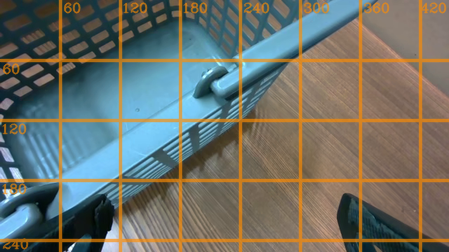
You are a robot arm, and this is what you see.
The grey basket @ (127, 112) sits 32.5 cm from the gripper's fingertips.
